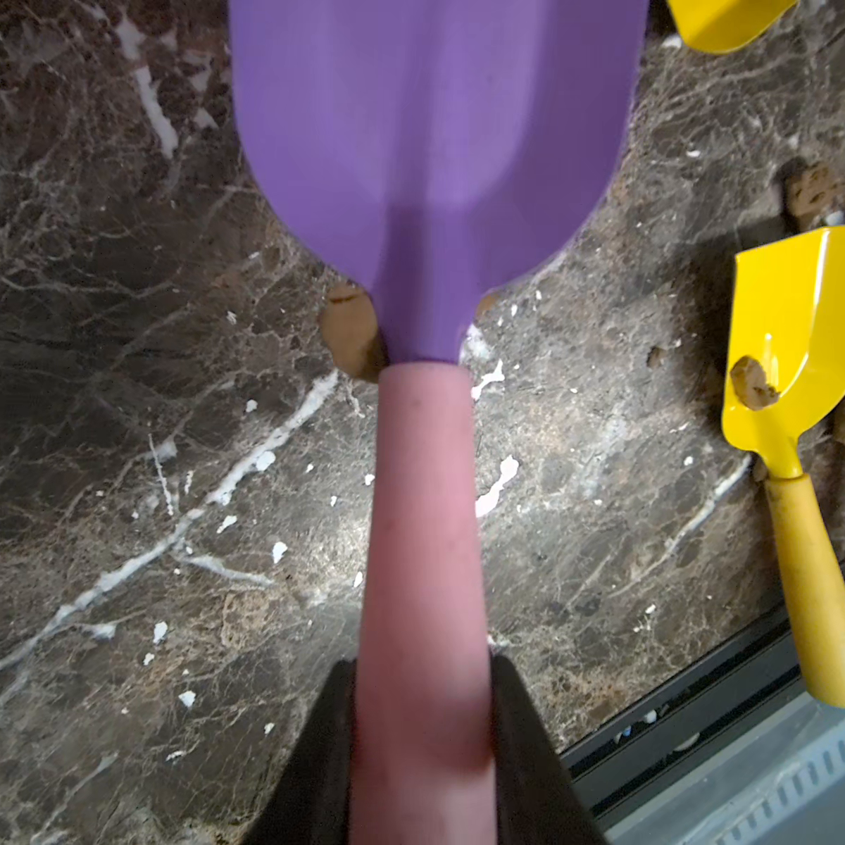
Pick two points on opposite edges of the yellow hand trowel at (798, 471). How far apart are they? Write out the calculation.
Actual size ≈ 18.2 cm
Edge pixels: (798, 653), (799, 236)
Size in pixels = √((799 − 798)² + (653 − 236)²) = 417 px
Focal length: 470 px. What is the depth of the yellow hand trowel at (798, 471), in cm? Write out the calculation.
Distance = focal length × actual size / size in pixels = 470 × 18.2 / 417 = 20.5 cm
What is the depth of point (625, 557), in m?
0.23
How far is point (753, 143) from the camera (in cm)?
20.1
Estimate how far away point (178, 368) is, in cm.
17.2
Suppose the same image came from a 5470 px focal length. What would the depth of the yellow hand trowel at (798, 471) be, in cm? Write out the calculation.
Distance = focal length × actual size / size in pixels = 5470 × 18.2 / 417 = 238.7 cm
